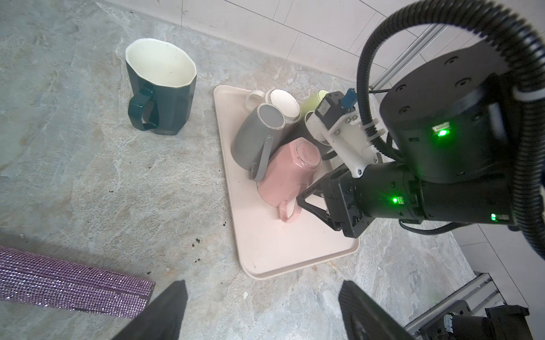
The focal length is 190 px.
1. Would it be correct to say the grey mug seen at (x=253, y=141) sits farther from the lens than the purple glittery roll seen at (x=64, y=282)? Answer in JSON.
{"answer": "yes"}
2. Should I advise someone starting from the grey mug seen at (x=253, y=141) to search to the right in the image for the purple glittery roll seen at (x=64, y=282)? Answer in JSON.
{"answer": "no"}
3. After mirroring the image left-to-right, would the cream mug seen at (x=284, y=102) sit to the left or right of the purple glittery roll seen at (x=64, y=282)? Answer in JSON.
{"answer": "left"}
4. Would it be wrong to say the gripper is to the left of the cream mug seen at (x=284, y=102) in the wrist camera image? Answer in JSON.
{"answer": "no"}
